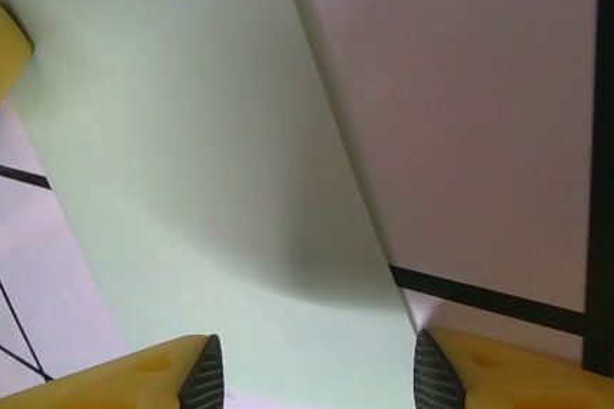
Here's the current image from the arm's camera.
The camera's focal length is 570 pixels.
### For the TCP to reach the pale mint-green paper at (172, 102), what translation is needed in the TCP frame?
1.0 in to the left, 1.4 in up and 1.1 in forward

